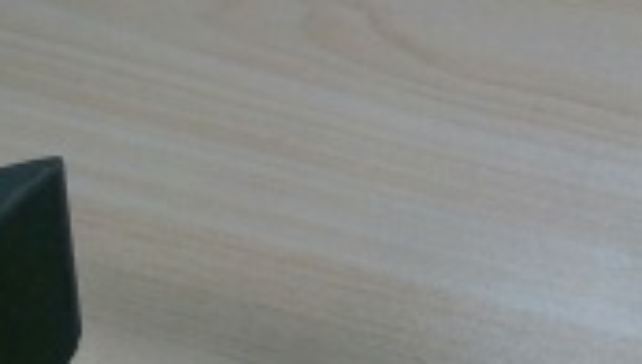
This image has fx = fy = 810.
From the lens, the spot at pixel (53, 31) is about 26 cm away.
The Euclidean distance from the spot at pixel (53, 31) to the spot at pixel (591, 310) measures 18 cm.
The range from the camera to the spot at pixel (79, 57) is 25 cm.
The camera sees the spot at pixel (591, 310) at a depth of 18 cm.
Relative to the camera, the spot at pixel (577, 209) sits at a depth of 20 cm.
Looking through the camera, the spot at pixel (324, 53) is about 24 cm away.
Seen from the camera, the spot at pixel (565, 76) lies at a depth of 23 cm.
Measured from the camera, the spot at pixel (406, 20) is 25 cm away.
